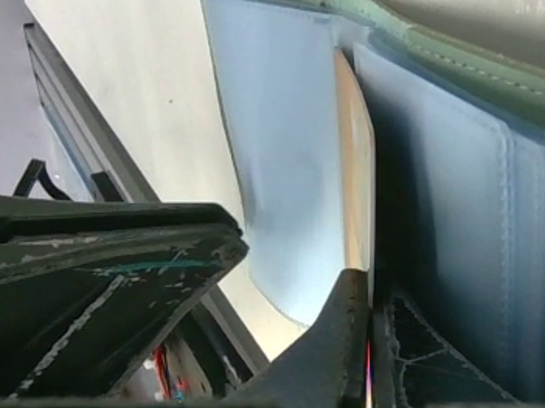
The real-world distance between pixel (149, 345) and pixel (466, 349) is approximately 117 mm.
Pixel (308, 301) appears at a camera distance of 200 mm.
Between pixel (89, 255) and pixel (426, 387), the object deeper in the scene is pixel (89, 255).
The 3D distance between pixel (350, 297) and pixel (89, 255) comes to 95 mm.
